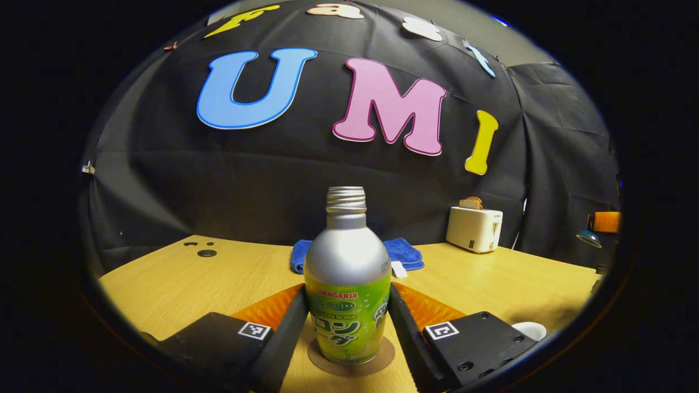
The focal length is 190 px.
**Question:** Estimate how far from the lens the white toaster at (474, 228) is.
**Answer:** about 0.555 m

**Question:** Length of the straight line joining the folded blue towel at (403, 253) and the white toaster at (474, 228)?
**Answer:** about 0.349 m

**Question:** When you look at this photo, can you tell me which of the two, point (478, 87) or the folded blue towel at (403, 253), is positioned farther away from the camera that took it?
**Answer:** point (478, 87)

**Question:** Which one is closer to the lens, point (228, 151) or point (373, 171), in this image?
**Answer:** point (228, 151)

**Question:** Assess if point (254, 90) is at a larger distance from the camera than point (279, 277). Reply YES or NO.
**Answer:** YES

